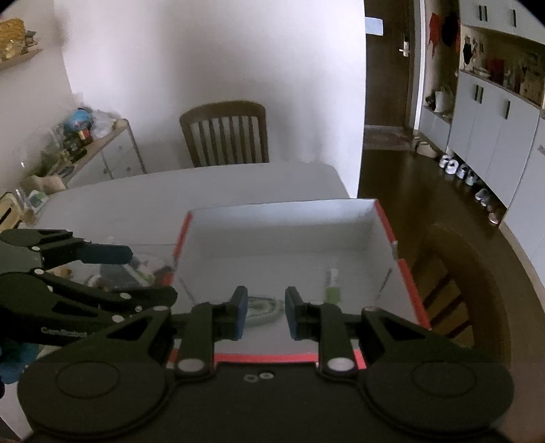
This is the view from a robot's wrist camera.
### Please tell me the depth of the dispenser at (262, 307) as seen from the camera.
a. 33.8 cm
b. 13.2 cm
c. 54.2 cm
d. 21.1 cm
a.

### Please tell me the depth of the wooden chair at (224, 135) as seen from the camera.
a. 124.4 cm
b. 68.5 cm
a.

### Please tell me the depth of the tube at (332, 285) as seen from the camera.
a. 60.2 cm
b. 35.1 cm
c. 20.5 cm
b.

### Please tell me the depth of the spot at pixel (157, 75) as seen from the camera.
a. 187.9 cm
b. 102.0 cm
b.

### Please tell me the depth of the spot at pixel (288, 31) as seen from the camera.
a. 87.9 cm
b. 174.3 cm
a.

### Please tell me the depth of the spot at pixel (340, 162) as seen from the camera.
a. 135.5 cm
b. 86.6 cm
a.

